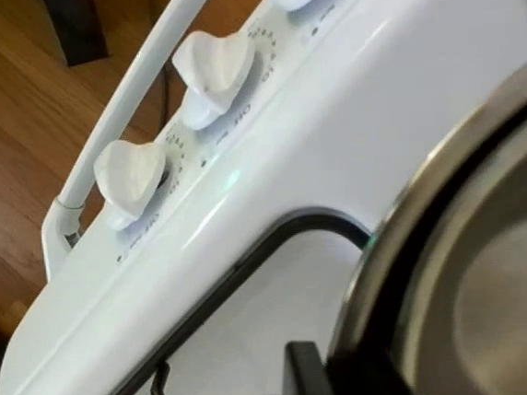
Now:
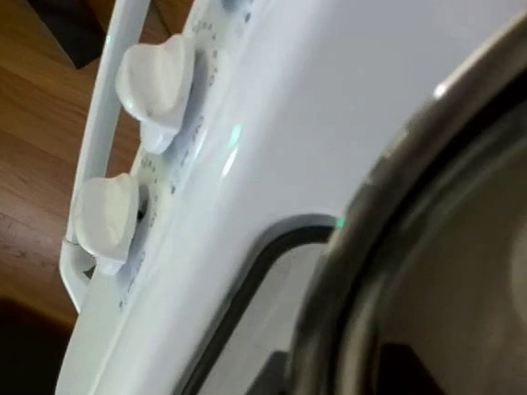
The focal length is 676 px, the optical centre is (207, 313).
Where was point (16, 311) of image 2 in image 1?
out of view
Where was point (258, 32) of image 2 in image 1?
[322, 45]
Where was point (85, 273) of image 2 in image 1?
[66, 237]
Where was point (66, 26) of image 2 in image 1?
[63, 24]
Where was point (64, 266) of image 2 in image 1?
[48, 228]
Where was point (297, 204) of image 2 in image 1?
[321, 197]
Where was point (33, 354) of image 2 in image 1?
out of view
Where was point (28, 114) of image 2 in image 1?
[3, 95]
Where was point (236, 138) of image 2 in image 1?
[284, 126]
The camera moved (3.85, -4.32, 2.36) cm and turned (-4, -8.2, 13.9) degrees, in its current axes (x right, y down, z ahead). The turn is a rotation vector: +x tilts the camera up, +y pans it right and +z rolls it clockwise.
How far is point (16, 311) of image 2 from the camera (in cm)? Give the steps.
Same point in image 1: out of view, so can't triangulate
Depth by eye ≈ 155.0 cm
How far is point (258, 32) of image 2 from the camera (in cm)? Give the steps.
Same point in image 1: (322, 45)
Lens distortion: small
With the camera's turn undone = (322, 45) rotated by (4, 8.2, -13.9) degrees = (350, -53)
Parallax in x = 350 - 258 = 92 px
Pixels from centre = 350 - 207 = 143 px
Depth = (focal length * move right - pixels from centre * move ahead) / parallax = (676 * 3.85 - 143 * 2.36) / 92 = (2602.6 - 337.48) / 92 = 2265.12 / 92 = 24.6 cm
